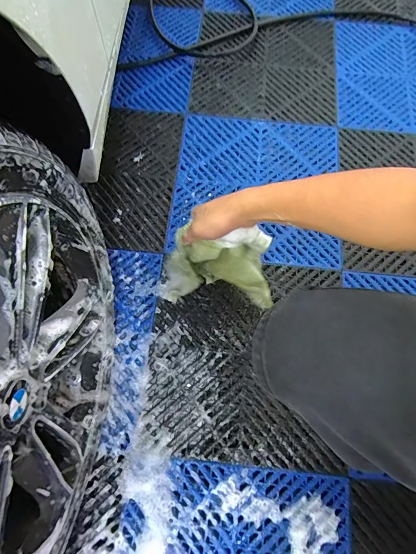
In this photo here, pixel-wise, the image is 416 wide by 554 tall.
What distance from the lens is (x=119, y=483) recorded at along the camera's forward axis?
2.076ft

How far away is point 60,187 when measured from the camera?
1.378 feet

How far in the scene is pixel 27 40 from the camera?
32.5 centimetres

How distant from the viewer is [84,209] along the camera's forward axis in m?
0.50

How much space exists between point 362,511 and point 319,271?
444mm

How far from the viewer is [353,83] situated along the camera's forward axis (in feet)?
2.94

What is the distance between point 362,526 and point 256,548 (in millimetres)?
188

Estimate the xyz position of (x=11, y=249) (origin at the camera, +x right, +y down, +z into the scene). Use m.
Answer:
(-0.195, -0.028, 0.343)

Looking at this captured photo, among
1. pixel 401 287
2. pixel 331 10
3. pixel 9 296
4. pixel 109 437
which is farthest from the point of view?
pixel 331 10

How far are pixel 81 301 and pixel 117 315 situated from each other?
0.655ft

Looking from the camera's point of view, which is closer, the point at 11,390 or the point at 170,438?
the point at 11,390

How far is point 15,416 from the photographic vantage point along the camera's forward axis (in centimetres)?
40.1

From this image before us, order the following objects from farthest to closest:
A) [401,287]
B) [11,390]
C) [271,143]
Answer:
[271,143] > [401,287] > [11,390]

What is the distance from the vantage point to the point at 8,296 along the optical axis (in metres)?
0.35

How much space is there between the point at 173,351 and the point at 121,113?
614mm

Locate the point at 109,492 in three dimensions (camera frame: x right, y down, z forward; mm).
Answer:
(-176, 383, 631)

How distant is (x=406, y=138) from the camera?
2.779ft

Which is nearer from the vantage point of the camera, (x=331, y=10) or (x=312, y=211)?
(x=312, y=211)

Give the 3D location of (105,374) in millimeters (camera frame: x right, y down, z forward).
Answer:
(-188, 177, 639)

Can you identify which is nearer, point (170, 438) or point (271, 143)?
point (170, 438)

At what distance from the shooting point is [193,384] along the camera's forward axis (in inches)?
26.83

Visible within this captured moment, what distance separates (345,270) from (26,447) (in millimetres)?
652

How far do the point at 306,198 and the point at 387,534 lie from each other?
1.998ft
